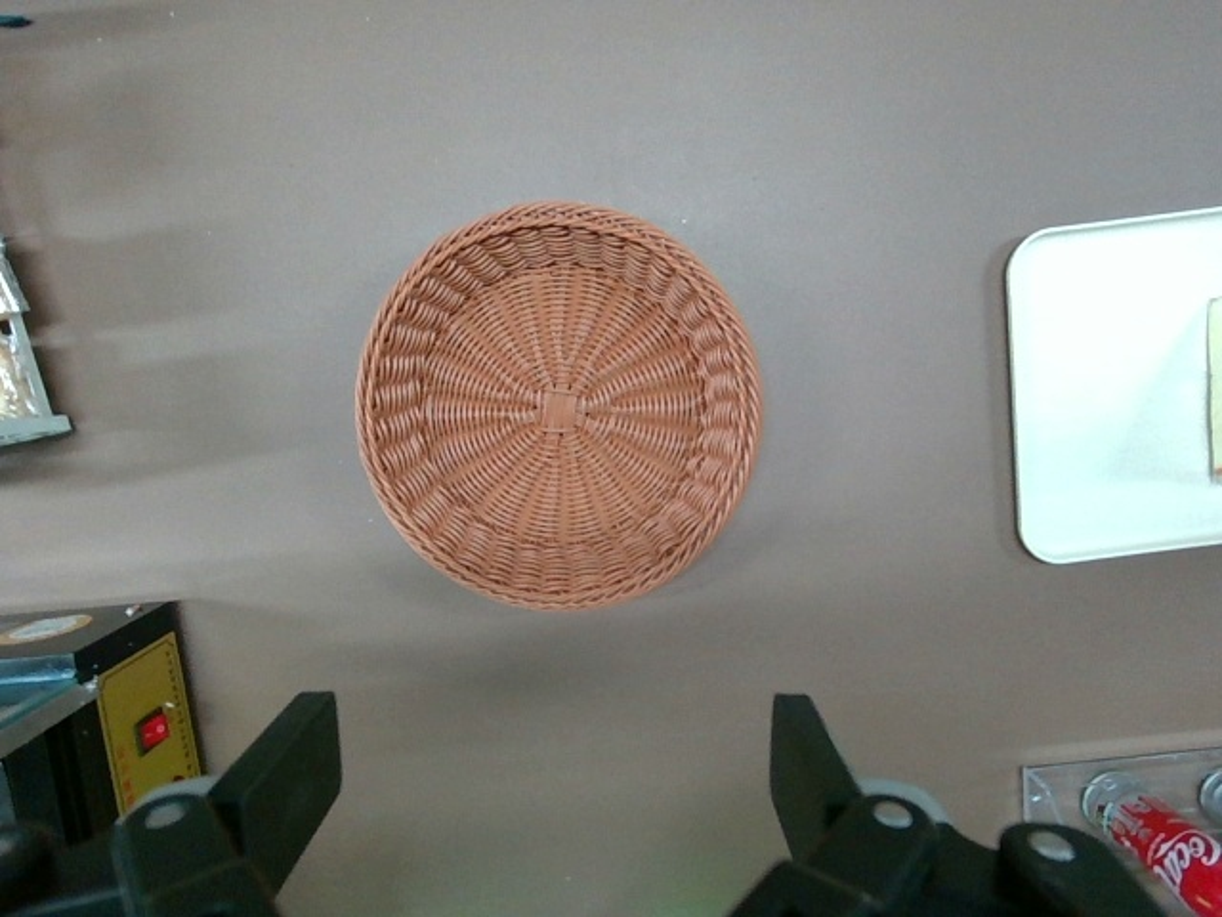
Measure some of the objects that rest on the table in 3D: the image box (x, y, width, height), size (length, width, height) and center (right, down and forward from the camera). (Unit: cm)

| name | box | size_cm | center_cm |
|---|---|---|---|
| round wicker basket | [357, 203, 403, 406] | [28.5, 28.5, 5.2] | [-3.7, -3.6, 56.3] |

